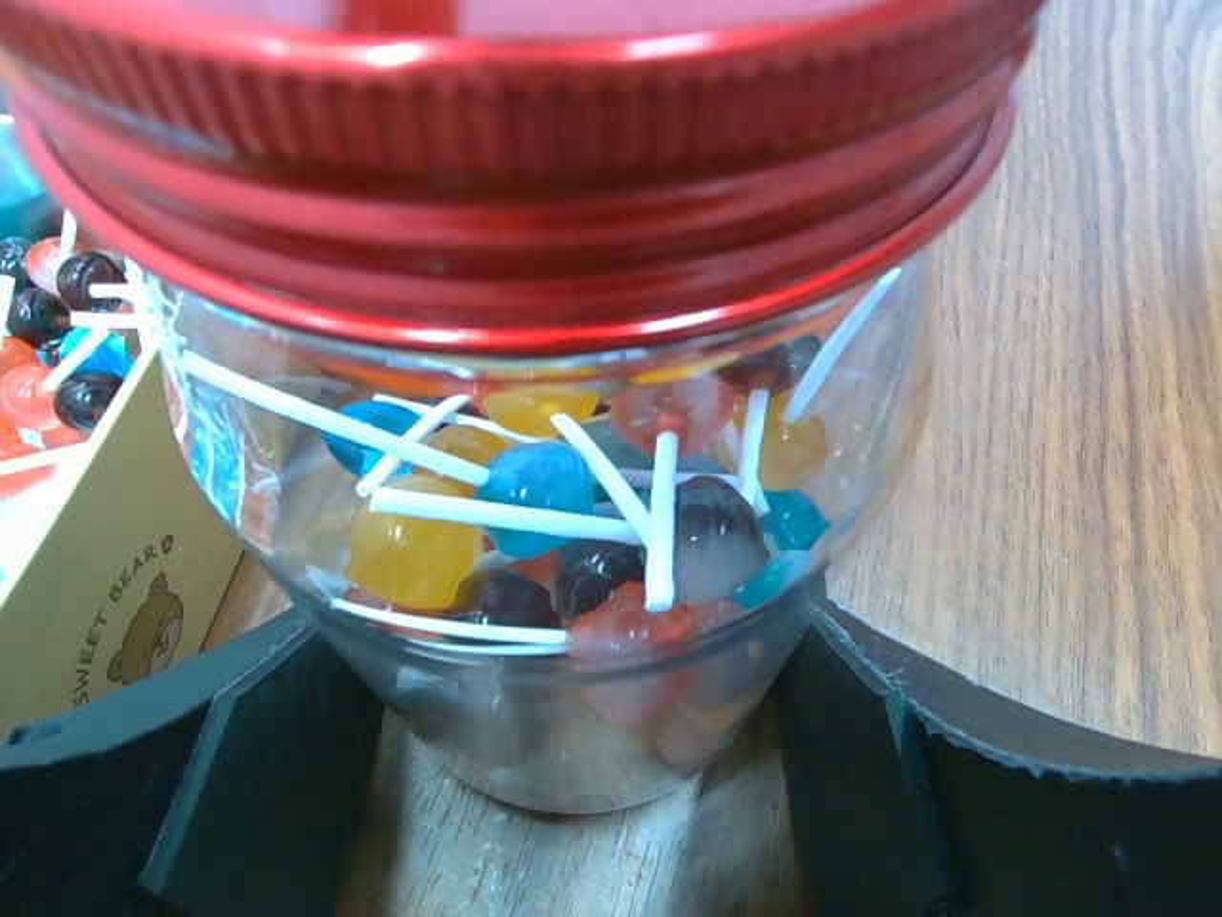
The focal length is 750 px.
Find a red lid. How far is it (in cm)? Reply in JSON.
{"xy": [489, 176], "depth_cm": 4.3}
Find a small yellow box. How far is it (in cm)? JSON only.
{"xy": [111, 591], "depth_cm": 11.8}
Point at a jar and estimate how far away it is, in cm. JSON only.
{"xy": [548, 323], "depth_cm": 5.0}
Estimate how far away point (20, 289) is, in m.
0.175
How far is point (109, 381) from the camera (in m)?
0.162
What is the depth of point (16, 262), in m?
0.180
